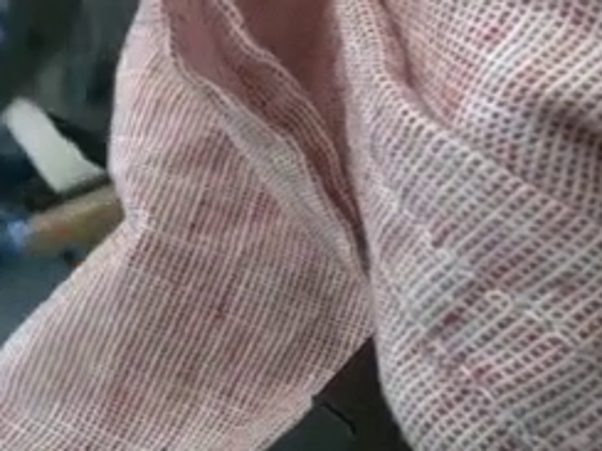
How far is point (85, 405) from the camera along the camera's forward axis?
0.128m

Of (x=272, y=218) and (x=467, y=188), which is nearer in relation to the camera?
(x=467, y=188)

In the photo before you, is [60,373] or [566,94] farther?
[60,373]

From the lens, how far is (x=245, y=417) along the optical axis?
0.398 ft

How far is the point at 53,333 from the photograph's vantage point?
0.423 ft

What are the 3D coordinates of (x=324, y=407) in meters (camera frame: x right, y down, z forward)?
(0.002, 0.017, 0.074)

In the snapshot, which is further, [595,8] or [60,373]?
[60,373]

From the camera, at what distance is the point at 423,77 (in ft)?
0.257

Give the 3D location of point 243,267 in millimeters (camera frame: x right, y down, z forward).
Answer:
(-8, 6, 121)

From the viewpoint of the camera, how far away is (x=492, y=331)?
67 millimetres

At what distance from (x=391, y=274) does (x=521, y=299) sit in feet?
0.044

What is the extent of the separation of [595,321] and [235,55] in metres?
0.058

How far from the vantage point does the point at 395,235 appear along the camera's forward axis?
0.075 metres

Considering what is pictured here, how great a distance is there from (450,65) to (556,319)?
0.088 feet

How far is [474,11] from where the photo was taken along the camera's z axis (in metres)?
0.075

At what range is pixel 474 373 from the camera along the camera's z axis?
0.216ft

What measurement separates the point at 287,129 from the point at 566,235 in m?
0.046

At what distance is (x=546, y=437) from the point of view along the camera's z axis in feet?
0.204

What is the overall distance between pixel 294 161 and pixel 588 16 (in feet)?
0.153

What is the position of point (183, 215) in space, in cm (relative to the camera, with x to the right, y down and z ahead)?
(-1.7, -0.2, 12.2)
